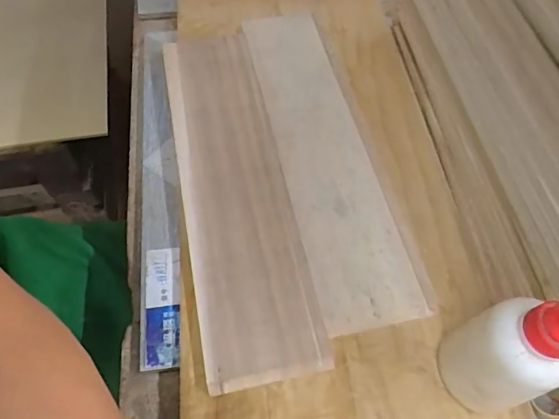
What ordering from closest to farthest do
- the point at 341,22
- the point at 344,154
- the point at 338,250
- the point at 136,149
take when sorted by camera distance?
the point at 338,250
the point at 344,154
the point at 136,149
the point at 341,22

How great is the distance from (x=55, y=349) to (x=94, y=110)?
1.016 meters

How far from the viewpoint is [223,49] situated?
50.7 cm

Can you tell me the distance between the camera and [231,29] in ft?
1.766

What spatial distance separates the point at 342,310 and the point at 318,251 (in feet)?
0.178

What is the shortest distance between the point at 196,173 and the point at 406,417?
0.266 m

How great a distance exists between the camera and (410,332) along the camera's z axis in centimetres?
35.5

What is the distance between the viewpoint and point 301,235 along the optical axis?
1.287 feet

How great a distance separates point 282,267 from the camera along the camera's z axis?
0.379 metres

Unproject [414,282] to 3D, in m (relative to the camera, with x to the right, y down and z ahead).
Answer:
(0.112, 0.060, 0.373)

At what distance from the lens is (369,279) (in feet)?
1.215

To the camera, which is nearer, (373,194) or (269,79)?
(373,194)

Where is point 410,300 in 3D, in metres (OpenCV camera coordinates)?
(0.106, 0.074, 0.365)

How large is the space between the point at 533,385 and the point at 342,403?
12.9 centimetres

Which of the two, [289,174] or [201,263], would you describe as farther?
[289,174]

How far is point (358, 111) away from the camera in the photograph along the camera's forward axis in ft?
1.559

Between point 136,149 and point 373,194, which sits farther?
point 136,149

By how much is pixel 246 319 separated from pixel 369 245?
0.122 metres

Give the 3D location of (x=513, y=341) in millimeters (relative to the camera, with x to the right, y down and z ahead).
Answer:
(136, 77, 262)

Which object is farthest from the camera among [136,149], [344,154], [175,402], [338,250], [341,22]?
[341,22]

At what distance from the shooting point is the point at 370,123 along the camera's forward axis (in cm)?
46.6

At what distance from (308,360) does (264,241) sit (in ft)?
0.352

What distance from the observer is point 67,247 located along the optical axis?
1.509 ft
